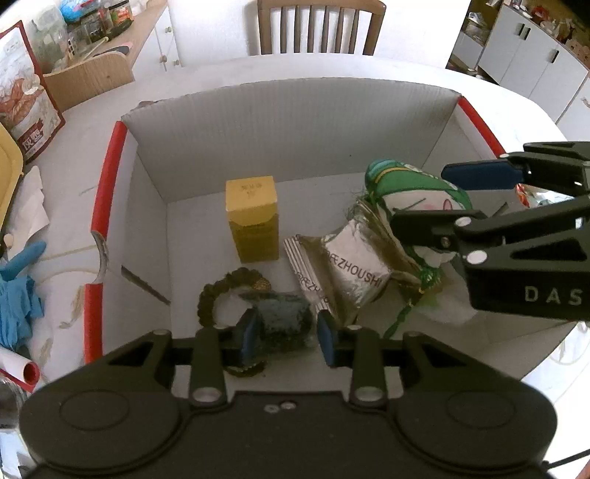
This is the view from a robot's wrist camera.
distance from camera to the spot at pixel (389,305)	195 millimetres
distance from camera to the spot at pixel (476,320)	188 millimetres
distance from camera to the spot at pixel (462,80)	377 millimetres
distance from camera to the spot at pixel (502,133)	321 millimetres
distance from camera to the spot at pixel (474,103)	344 millimetres
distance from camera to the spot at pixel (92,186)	240 millimetres
